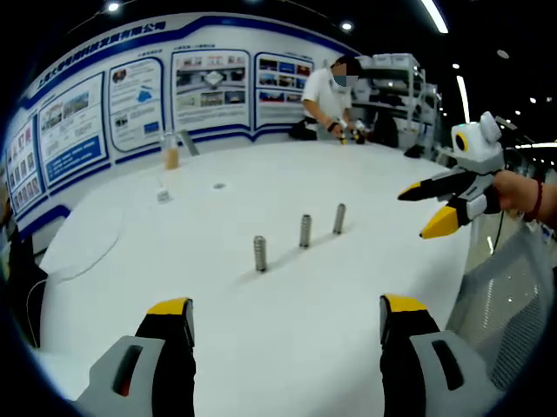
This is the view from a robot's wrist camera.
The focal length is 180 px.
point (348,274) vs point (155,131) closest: point (348,274)
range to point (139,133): 1.43 m
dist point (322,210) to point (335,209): 0.03 m
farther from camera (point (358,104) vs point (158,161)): point (358,104)
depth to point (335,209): 0.41 m
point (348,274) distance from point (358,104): 2.70 m
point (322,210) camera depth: 0.40 m
